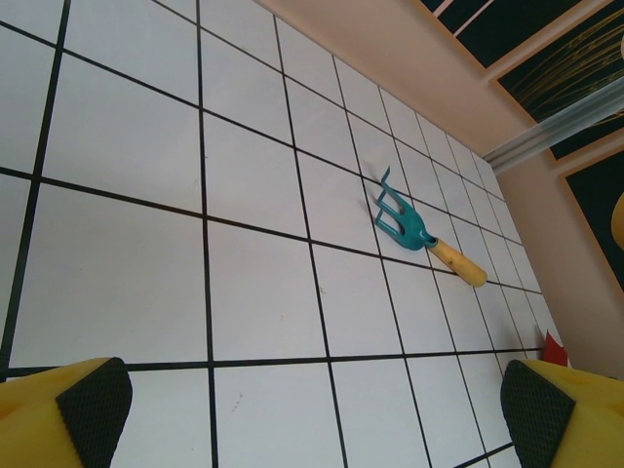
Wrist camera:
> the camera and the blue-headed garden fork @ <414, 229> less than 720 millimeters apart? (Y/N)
Y
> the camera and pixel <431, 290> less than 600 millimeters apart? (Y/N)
Y
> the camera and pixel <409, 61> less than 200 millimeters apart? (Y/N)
N
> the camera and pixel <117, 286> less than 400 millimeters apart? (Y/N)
Y
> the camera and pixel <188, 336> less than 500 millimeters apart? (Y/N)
Y
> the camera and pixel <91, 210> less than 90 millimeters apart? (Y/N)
N
